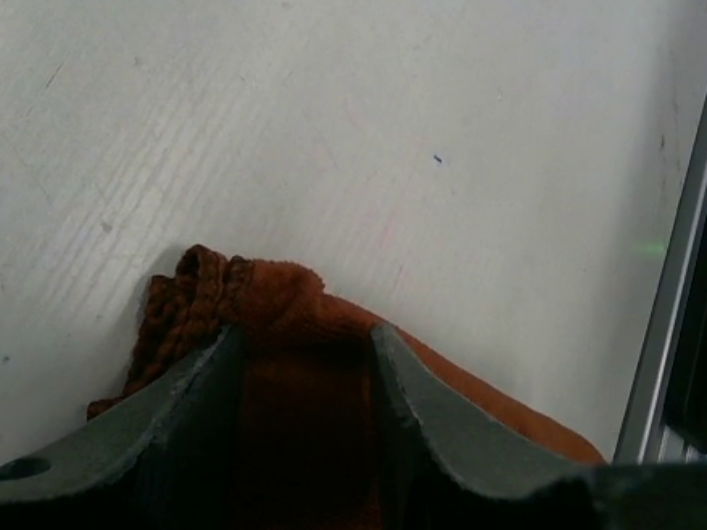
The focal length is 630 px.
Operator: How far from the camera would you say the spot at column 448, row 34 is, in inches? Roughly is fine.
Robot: Around 8 inches.
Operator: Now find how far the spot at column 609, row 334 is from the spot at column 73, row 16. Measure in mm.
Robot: It comes to 249 millimetres.
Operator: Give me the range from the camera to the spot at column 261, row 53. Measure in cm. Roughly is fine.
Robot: Roughly 17 centimetres from the viewpoint.
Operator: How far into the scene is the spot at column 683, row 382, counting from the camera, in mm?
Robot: Roughly 309 millimetres from the viewpoint.
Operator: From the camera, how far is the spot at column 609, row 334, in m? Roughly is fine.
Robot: About 0.29 metres from the camera.
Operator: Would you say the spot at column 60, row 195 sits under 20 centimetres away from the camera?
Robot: yes
